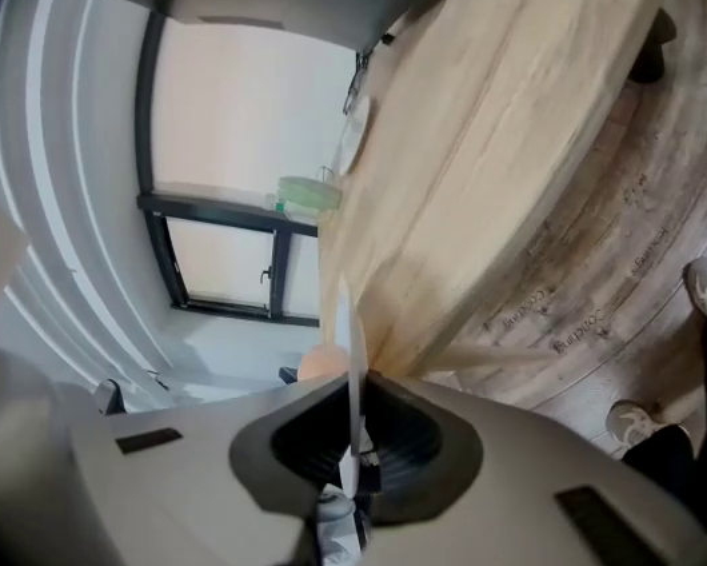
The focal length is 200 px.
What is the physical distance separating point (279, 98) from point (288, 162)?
0.304 m

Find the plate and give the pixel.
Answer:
[354, 317]

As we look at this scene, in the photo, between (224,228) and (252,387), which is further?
(252,387)

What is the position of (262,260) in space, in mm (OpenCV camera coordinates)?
(-607, -142, 1276)

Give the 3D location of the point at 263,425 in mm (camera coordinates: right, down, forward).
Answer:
(-30, 47, 57)

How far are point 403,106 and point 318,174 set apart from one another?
892 millimetres

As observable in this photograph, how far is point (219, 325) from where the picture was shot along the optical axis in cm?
143.9

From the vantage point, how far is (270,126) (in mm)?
748

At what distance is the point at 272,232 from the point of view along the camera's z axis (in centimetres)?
109.8

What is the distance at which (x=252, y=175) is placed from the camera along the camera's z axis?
90.4 centimetres

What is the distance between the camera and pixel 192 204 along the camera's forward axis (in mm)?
870

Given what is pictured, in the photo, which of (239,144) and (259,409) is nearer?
(259,409)

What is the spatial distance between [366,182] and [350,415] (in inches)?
10.09

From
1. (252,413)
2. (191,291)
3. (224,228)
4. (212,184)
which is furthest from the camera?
(191,291)

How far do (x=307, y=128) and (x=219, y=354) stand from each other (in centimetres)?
170.7

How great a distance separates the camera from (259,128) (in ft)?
2.453

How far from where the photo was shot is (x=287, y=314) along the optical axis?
5.418ft

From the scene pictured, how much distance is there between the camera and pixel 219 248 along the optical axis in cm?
114.8
